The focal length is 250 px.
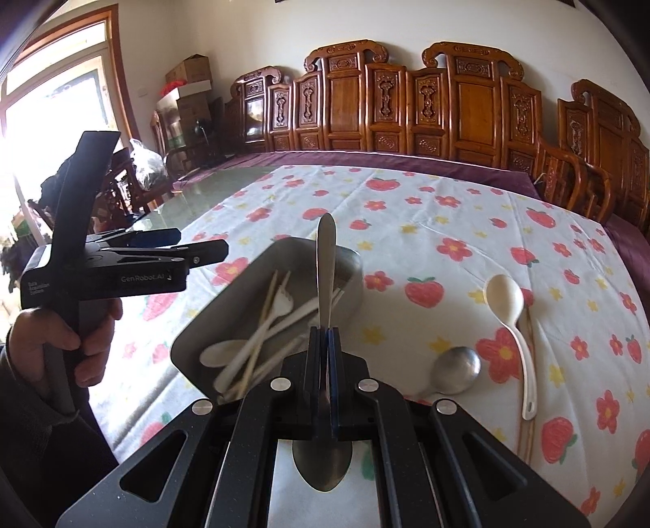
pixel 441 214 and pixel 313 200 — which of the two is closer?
pixel 441 214

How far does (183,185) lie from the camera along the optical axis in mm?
1334

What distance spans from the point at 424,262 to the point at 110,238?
1.187 feet

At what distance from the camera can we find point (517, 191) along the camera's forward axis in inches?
27.43

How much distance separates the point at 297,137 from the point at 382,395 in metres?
1.61

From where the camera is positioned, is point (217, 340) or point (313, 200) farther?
point (313, 200)

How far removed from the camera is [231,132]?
5.383 feet

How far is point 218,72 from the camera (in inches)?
55.94

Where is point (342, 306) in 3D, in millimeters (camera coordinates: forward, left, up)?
(234, -18, -31)

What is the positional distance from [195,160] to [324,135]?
0.97 meters

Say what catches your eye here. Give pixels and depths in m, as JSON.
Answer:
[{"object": "smooth cream plastic ladle-spoon", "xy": [510, 321], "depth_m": 0.223}, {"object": "shiny steel spoon", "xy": [455, 370], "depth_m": 0.197}, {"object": "cream plastic fork", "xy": [280, 305], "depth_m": 0.288}]

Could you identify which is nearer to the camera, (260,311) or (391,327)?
(391,327)

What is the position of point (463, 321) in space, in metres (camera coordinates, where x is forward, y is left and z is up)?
(0.243, -0.155, -0.052)

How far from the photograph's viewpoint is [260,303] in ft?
1.01

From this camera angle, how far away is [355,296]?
0.27m

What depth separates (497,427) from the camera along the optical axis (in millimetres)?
149

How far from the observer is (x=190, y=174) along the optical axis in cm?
141.0

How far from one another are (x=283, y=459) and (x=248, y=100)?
1971 millimetres
